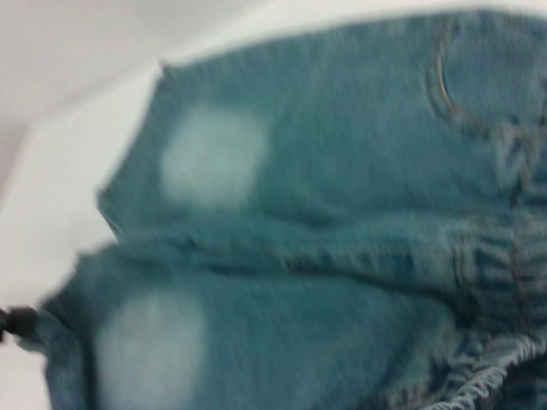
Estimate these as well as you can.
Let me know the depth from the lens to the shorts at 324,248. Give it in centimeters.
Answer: About 29.4 centimeters from the camera.
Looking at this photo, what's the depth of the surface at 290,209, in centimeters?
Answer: Around 35.9 centimeters.
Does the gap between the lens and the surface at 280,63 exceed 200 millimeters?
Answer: yes
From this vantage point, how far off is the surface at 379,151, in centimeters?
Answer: That's 32.2 centimeters.
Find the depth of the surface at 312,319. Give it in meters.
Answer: Close to 0.293 meters.
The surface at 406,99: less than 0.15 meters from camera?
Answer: no
